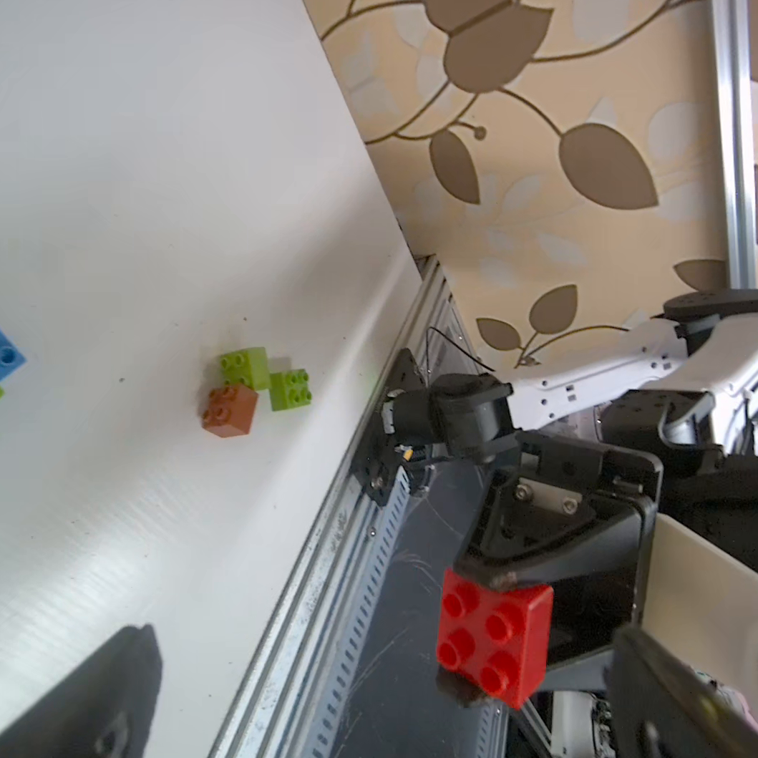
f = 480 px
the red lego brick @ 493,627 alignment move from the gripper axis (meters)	0.035 to the right, 0.048 down
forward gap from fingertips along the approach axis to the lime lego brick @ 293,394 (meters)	0.303
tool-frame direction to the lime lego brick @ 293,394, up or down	down
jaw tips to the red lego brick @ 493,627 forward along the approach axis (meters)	0.041
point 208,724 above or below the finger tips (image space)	below
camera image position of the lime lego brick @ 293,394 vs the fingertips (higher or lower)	higher
